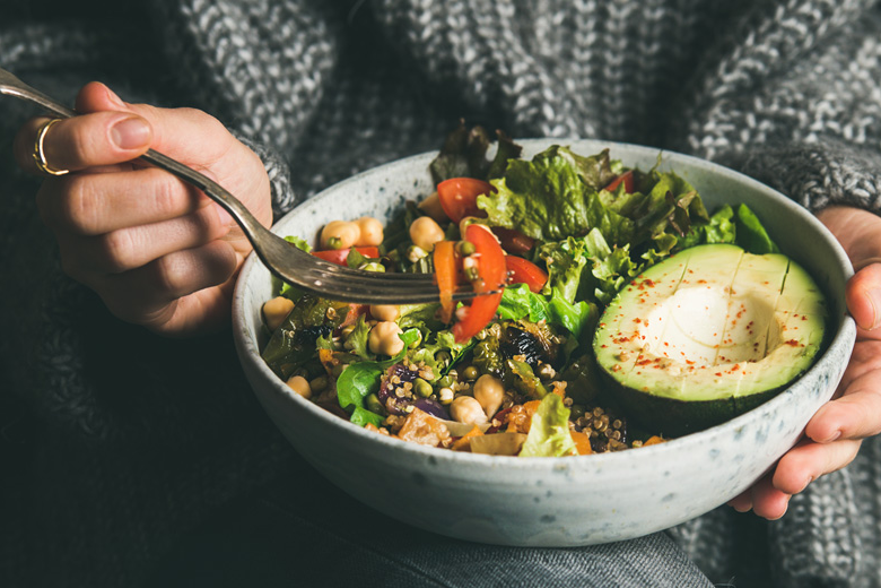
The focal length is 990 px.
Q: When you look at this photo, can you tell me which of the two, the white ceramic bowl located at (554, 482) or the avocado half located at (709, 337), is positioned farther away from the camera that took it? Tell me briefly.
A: The avocado half, by depth.
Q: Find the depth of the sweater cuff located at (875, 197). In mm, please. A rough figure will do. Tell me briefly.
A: Roughly 364 millimeters from the viewpoint.
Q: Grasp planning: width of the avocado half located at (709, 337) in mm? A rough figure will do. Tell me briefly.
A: 71 millimeters
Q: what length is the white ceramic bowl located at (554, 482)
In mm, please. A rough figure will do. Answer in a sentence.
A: I'd say 152 millimeters.
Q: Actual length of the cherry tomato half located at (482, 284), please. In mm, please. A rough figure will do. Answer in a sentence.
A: It measures roughly 36 millimeters.
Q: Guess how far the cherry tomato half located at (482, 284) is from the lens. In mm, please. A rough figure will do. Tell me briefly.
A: Somewhere near 309 millimeters.
